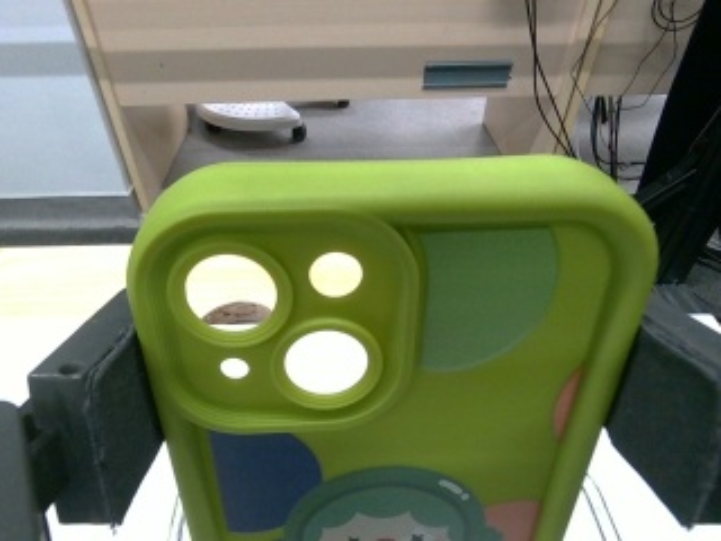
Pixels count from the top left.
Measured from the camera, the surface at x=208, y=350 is 7.5 cm away.
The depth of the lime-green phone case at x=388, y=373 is 7.8 cm.
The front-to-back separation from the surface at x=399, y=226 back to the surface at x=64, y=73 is 106.9 cm.
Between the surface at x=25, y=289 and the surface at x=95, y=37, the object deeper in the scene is the surface at x=95, y=37.
